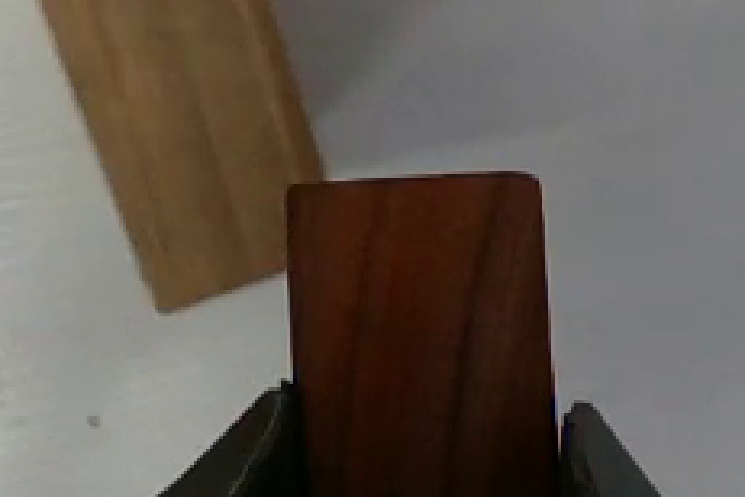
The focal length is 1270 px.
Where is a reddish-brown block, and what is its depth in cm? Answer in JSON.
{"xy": [411, 272], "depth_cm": 14.4}
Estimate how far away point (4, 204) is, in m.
0.29
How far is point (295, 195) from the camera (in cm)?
14.4
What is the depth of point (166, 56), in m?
0.18
